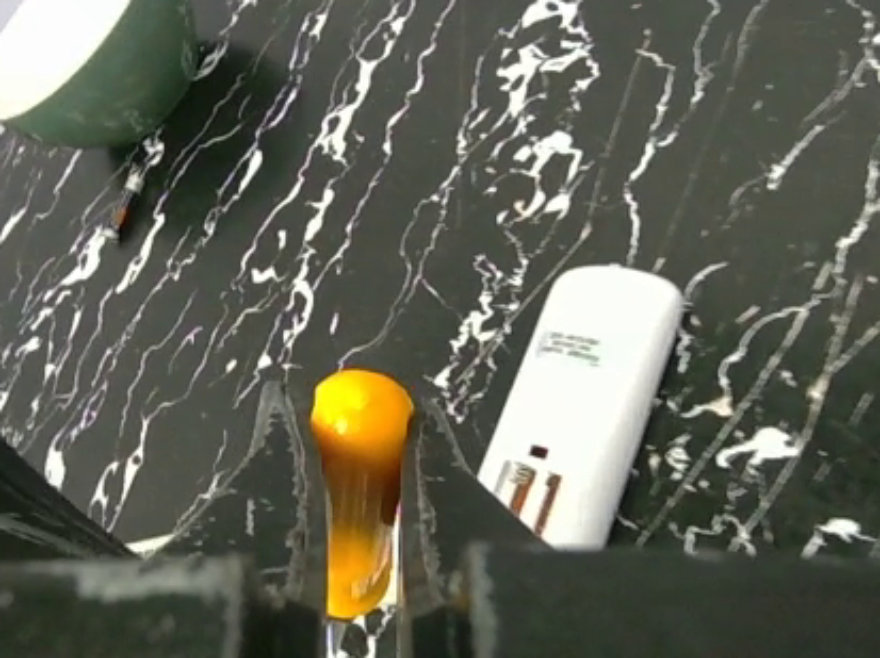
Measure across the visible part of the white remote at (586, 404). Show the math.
Real size: about 4.3 cm
Edge pixels: (516, 380), (644, 425)
Apparent size = sqrt((644 - 516)^2 + (425 - 380)^2) = 136 px
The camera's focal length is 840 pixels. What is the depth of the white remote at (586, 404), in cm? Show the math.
Distance from the camera = focal length * real size / apparent size = 840 * 4.3 / 136 = 26.6 cm
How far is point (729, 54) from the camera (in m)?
0.312
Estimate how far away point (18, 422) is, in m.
0.472
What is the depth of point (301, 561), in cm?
8.3
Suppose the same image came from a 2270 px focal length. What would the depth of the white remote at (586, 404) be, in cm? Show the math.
Distance from the camera = focal length * real size / apparent size = 2270 * 4.3 / 136 = 71.8 cm
